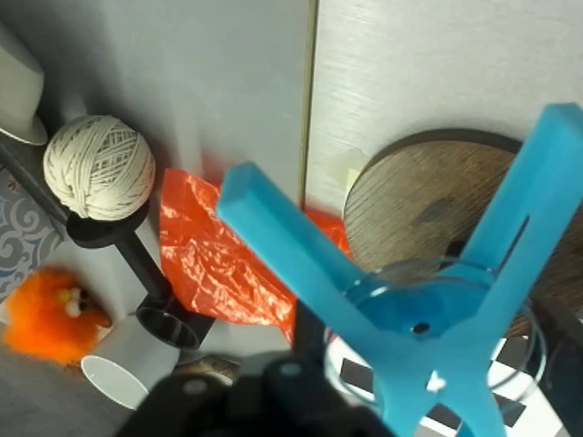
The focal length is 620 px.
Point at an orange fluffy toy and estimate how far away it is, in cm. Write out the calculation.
Pixel: (58, 318)
Edges: (21, 353), (83, 287)
Span in the image = √((83 - 21)² + (353 - 287)²) = 91 px
True span ≈ 10.0 cm
Depth = focal length × true span / span in the image = 620 × 10.0 / 91 = 68.1 cm
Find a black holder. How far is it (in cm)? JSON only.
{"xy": [177, 326], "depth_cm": 60.2}
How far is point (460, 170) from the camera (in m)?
0.361
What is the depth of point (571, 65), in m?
0.312
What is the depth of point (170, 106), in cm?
43.7
